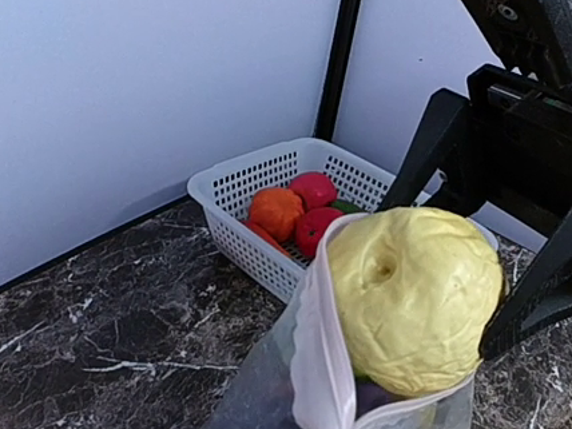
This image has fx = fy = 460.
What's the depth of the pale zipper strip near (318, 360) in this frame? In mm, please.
99 millimetres
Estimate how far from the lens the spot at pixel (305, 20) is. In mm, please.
801 millimetres
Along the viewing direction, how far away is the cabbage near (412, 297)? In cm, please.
13.6 centimetres
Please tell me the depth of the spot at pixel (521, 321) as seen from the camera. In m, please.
0.139 metres
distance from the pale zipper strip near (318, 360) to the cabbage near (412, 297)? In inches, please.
1.9 inches
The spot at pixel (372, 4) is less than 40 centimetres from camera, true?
Nope
